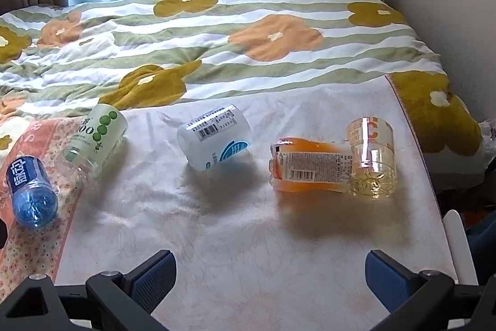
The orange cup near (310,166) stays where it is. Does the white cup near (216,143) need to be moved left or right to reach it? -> Right
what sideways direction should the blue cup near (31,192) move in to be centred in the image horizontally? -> Right
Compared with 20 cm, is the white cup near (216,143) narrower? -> Yes
